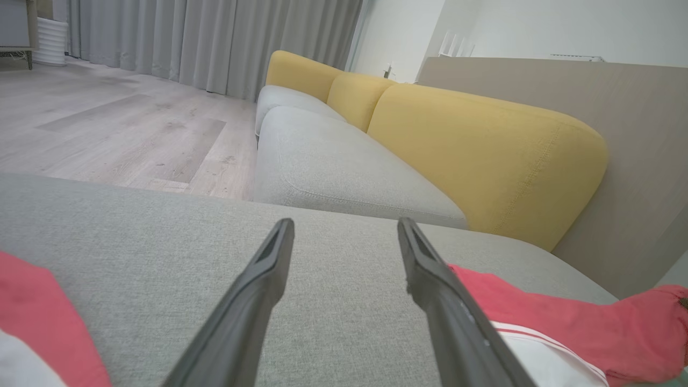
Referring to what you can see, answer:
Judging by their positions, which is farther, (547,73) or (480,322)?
(547,73)

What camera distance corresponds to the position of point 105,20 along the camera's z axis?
2.51 meters

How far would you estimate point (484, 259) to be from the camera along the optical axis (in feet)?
1.33

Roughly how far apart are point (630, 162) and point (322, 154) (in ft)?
2.86

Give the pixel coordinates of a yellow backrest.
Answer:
(473, 156)

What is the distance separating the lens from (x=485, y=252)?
1.447 ft

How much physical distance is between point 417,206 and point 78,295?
61.9cm

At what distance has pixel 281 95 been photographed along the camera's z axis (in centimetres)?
181.9

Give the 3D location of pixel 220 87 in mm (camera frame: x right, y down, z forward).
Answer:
(-1478, -1416, 3099)

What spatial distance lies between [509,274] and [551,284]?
91 mm

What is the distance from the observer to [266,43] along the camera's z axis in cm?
303.5

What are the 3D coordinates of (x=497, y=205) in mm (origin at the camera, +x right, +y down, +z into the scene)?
(430, 0, 728)

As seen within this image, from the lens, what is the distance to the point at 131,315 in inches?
6.65

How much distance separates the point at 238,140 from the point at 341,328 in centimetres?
179.2

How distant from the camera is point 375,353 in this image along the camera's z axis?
0.20 m

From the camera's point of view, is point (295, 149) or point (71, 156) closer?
point (295, 149)

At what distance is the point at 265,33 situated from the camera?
298.3cm

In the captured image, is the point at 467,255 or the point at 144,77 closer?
the point at 467,255
